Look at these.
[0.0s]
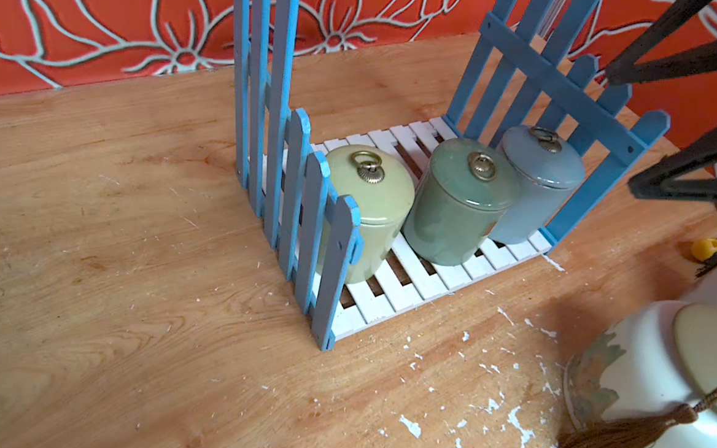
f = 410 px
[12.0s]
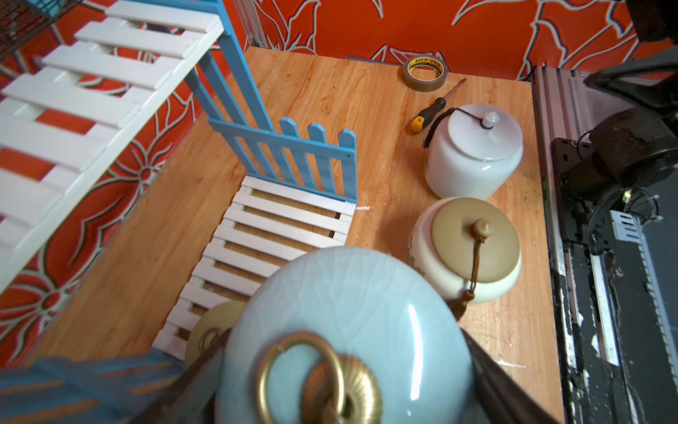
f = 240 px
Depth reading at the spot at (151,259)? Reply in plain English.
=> From the lens, the spot at (151,259) is about 395 mm away.
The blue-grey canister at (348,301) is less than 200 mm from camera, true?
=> Yes.
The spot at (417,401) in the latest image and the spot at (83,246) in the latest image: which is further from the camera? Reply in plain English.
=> When the spot at (417,401) in the latest image and the spot at (83,246) in the latest image are compared by camera distance, the farther is the spot at (83,246) in the latest image.
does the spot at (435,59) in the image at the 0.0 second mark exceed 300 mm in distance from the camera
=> Yes.
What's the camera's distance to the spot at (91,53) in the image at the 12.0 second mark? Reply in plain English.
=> The range from the camera to the spot at (91,53) in the image at the 12.0 second mark is 176 mm.
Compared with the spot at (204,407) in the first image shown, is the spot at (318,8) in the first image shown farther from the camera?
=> Yes.
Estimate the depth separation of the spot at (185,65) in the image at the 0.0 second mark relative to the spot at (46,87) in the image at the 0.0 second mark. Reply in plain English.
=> From the camera, the spot at (185,65) in the image at the 0.0 second mark is more distant than the spot at (46,87) in the image at the 0.0 second mark by 83 mm.
